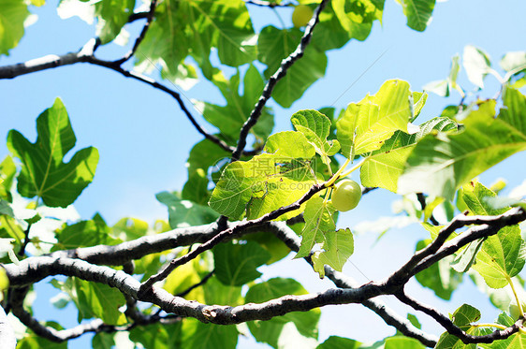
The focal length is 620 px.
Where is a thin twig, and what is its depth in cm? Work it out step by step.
Position in the image: (352, 283)
Endpoints: (268, 224), (432, 345)
Span in the image = √((432 − 268)² + (345 − 224)²) = 204 px
True span ≈ 25.7 cm
Depth = focal length × true span ÷ span in the image = 620 × 25.7 ÷ 204 = 78.1 cm
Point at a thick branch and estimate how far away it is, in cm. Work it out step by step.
Position in the image: (176, 301)
Endpoints: (7, 273), (384, 293)
Span in the image = √((384 − 7)² + (293 − 273)²) = 378 px
True span ≈ 40.1 cm
Depth = focal length × true span ÷ span in the image = 620 × 40.1 ÷ 378 = 65.8 cm
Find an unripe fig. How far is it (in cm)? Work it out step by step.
Position in the image: (346, 195)
Endpoints: (338, 210), (355, 181)
Span in the image = √((355 − 338)² + (210 − 181)²) = 34 px
True span ≈ 3.4 cm
Depth = focal length × true span ÷ span in the image = 620 × 3.4 ÷ 34 = 62.0 cm
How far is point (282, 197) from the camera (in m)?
0.693
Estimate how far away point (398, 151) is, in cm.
64.2
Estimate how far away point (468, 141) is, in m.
0.518
